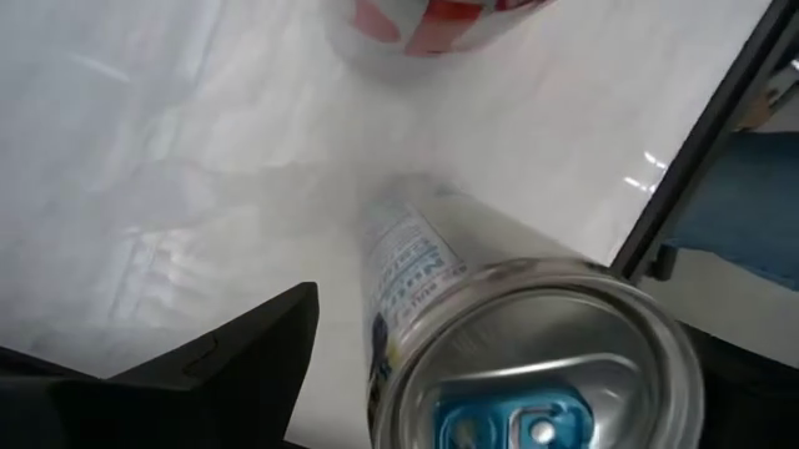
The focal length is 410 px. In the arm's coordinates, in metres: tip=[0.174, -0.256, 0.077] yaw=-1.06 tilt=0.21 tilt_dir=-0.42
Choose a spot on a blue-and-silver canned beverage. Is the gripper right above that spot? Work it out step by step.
Blue-and-silver canned beverage: at (569, 354)
Where the gripper would land: (395, 232)
Gap right in the image ≈ 0.009 m
Gap up in the image ≈ 0.009 m, ignoring height (the point only appears below the landing spot because of the viewpoint)
Image right, in the arm's axes = (cos(yaw), sin(yaw)) = (cos(-1.06), sin(-1.06)) = (0.489, -0.872)
Image up, in the arm's axes = (-sin(yaw), cos(yaw)) = (0.872, 0.489)
Move = gap right * image right + gap up * image up = 0.009 * (0.489, -0.872) + 0.009 * (0.872, 0.489) = (0.012, -0.003) m
Goal = tip + move = (0.174, -0.256) + (0.012, -0.003) = (0.186, -0.259) m
Distance to move = sqrt(0.012^2 + (-0.003)^2) = 0.012 m
Lined up (within 0.02 m)? 0.012 < 0.02, so yes
